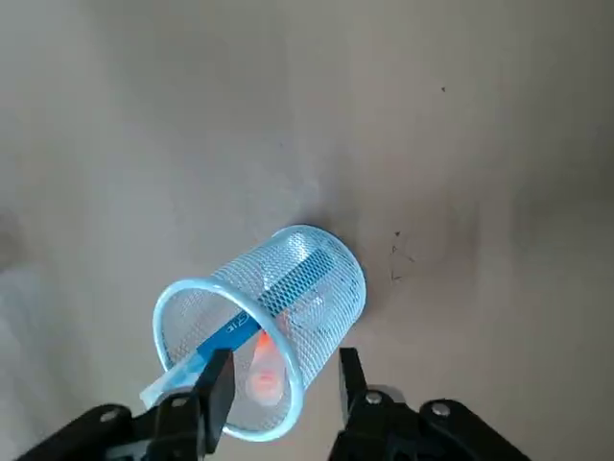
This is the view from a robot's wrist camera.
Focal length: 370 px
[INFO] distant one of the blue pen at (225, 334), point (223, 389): the blue pen at (225, 334)
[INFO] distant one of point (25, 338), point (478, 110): point (25, 338)
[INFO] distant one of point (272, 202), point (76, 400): point (76, 400)
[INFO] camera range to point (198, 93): 25.8 centimetres
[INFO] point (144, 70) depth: 27.5 centimetres
